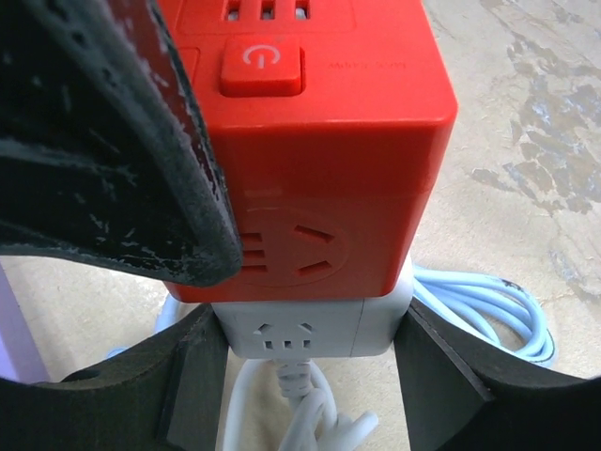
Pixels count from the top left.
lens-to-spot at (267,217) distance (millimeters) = 71
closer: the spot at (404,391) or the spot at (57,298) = spot at (404,391)
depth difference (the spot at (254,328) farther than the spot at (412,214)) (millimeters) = 46
